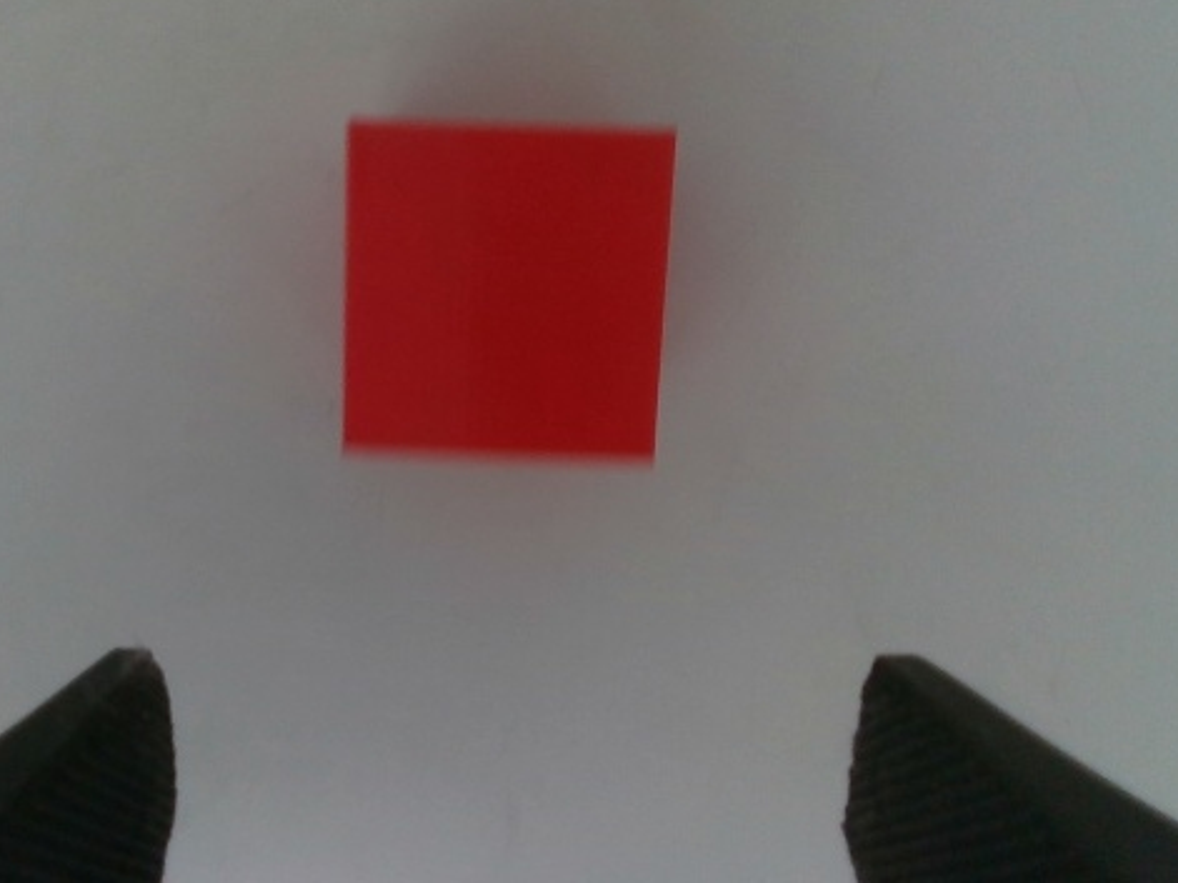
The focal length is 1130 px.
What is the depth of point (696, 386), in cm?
22.8
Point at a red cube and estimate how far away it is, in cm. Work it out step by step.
Pixel: (511, 288)
Opposite edges: (499, 454), (511, 126)
Apparent span = √((511 − 499)² + (454 − 126)²) = 328 px
True span ≈ 5.0 cm
Distance from the camera = focal length × true span / apparent span = 1130 × 5.0 / 328 = 17.2 cm
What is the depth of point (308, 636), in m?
0.24
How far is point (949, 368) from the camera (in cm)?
22.6
